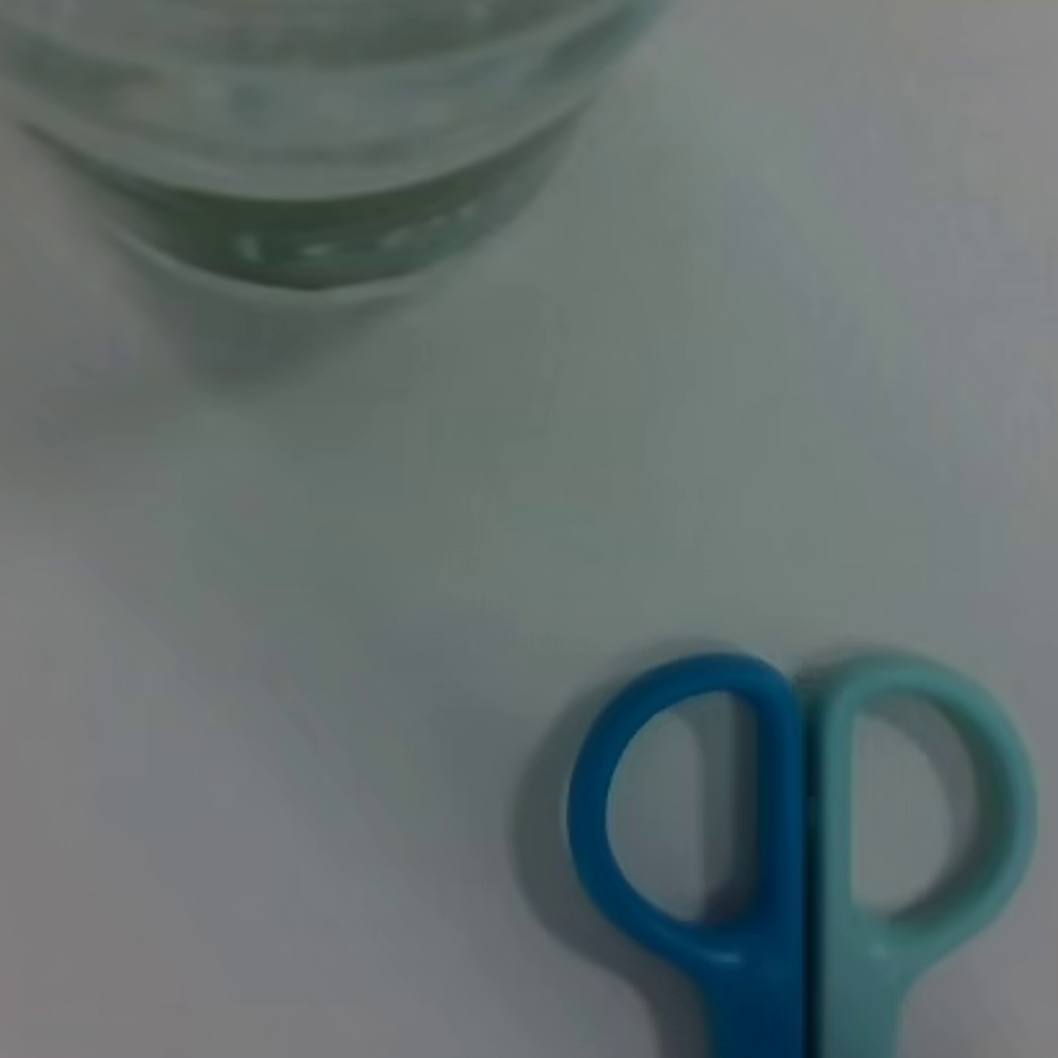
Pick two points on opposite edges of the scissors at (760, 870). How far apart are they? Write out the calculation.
Physical size ≈ 5.2 cm
Opposite edges: (578, 870), (1025, 870)
Size in pixels = 1025 − 578 = 447 px
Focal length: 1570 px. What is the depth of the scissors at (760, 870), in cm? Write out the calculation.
Depth = focal length × physical size ÷ size in pixels = 1570 × 5.2 ÷ 447 = 18.3 cm
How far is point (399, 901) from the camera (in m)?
0.18
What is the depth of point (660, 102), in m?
0.18
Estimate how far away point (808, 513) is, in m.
0.19
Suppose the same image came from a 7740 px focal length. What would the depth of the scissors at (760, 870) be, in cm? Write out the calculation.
Depth = focal length × physical size ÷ size in pixels = 7740 × 5.2 ÷ 447 = 90.0 cm
